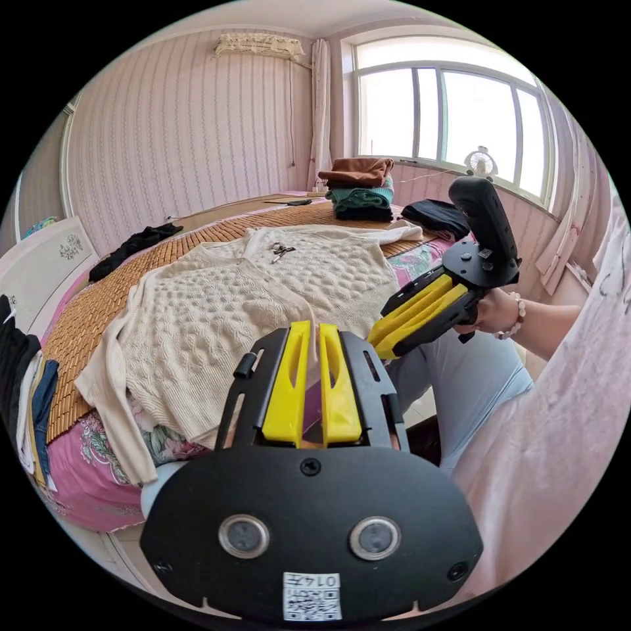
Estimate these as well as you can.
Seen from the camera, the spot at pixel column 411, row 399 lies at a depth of 54.9 centimetres.
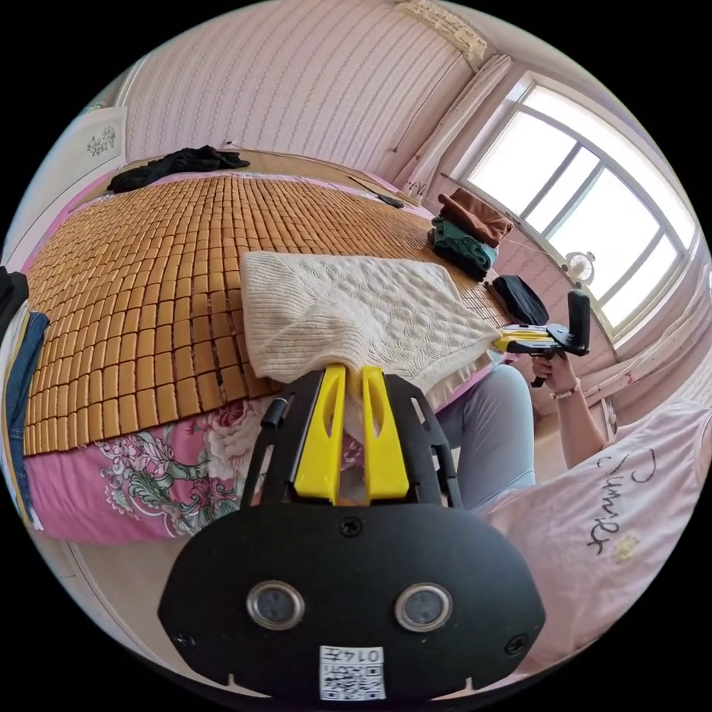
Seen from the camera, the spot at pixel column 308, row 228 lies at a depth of 49.5 centimetres.
